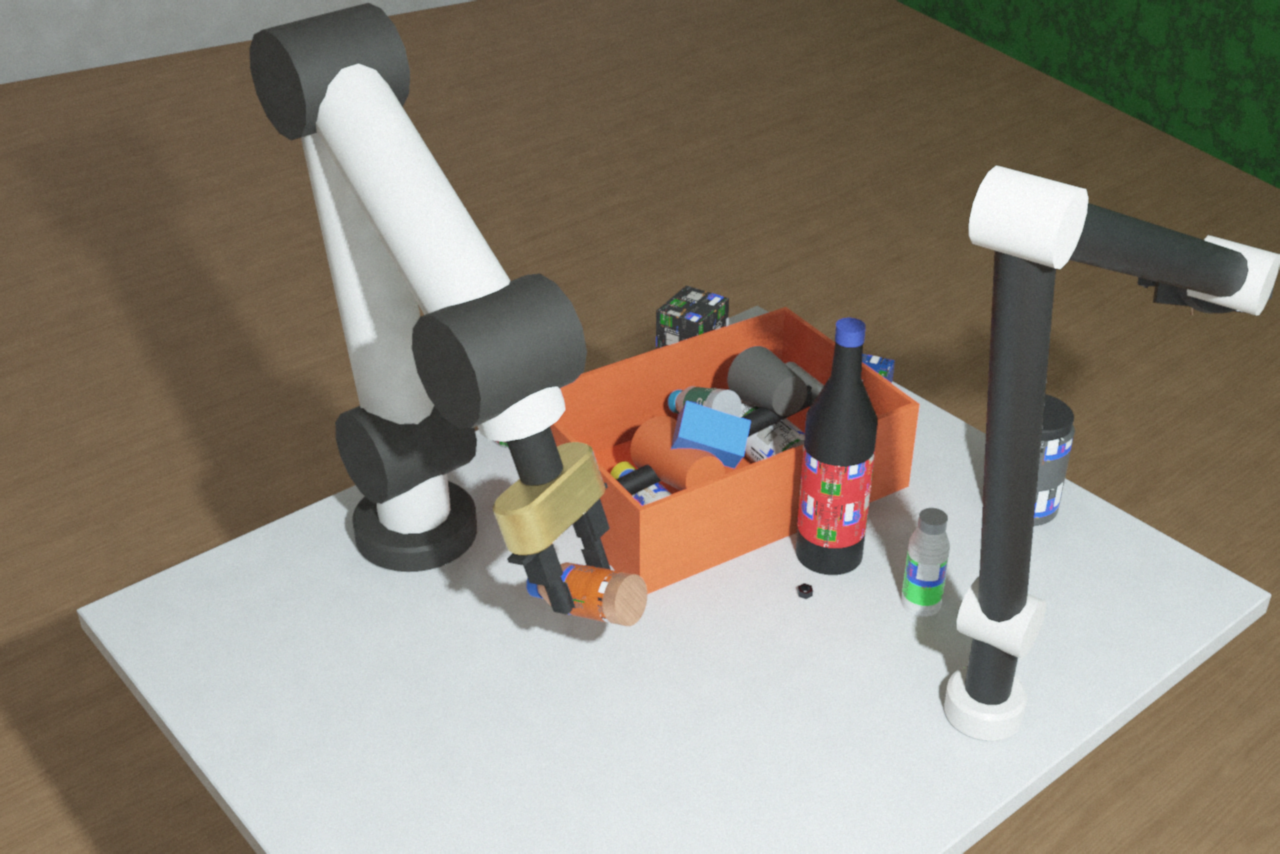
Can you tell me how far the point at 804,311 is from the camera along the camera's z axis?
3.392m

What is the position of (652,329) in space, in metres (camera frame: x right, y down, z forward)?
(0.028, -0.218, 3.327)

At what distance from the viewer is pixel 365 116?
4.524ft

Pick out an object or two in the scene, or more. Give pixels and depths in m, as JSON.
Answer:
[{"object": "block", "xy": [711, 433], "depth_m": 1.654}]

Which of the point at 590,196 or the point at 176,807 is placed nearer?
the point at 176,807

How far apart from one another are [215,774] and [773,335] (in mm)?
877

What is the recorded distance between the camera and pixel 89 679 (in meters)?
2.426

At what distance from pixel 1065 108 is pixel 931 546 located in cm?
313.3

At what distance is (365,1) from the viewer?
4.918 metres

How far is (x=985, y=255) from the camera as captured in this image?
361.1 cm

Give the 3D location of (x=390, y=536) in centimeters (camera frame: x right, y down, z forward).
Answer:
(-27.7, 12.2, 165.5)

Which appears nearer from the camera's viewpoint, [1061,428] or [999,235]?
[999,235]

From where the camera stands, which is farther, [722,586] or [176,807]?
[176,807]

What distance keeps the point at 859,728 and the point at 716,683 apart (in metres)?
0.151

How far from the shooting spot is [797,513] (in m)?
1.699

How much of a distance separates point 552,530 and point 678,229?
243.2 centimetres

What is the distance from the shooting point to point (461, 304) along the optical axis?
4.234 ft

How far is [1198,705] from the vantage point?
2.380m
